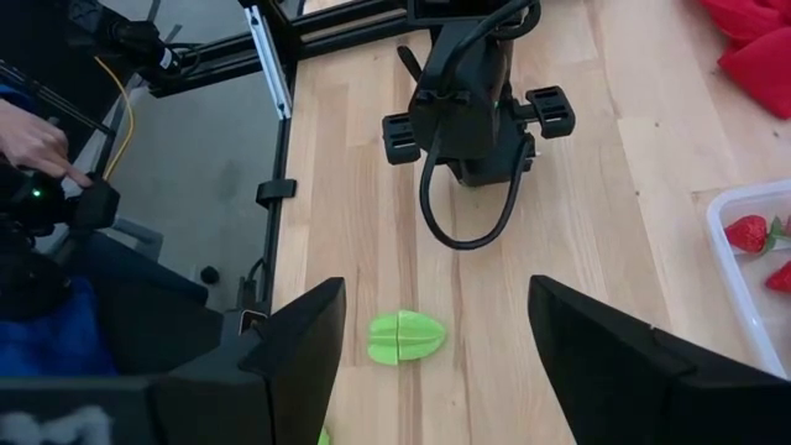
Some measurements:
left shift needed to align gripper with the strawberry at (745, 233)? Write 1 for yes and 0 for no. 0
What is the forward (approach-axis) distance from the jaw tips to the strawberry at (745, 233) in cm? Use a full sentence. Along the gripper's pointing direction, the strawberry at (745, 233) lies ahead of the fingertips by 22.6 centimeters.
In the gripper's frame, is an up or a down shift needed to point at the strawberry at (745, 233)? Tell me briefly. Go down.
